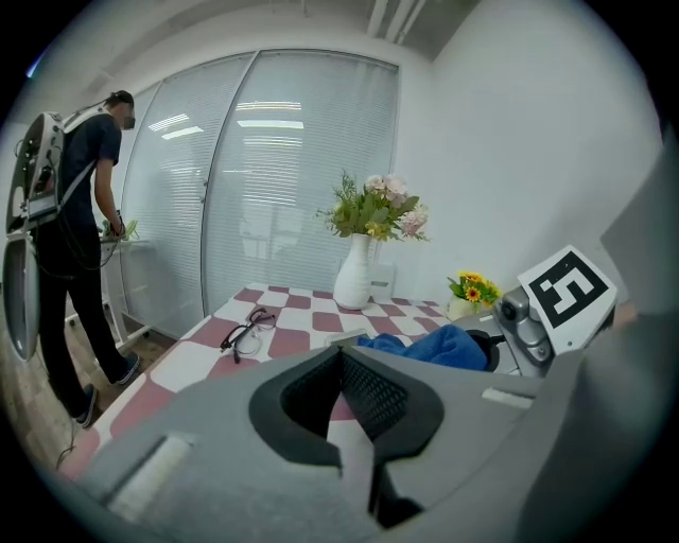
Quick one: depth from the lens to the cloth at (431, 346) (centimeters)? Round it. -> About 11 centimeters.
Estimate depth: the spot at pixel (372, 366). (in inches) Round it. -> About 3 inches.
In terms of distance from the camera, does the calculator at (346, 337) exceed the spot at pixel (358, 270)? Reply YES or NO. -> NO.
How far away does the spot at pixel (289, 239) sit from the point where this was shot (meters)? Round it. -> About 0.83 meters.
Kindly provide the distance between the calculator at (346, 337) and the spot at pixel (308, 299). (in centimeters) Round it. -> About 20 centimeters.
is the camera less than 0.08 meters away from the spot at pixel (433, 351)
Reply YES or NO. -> NO.
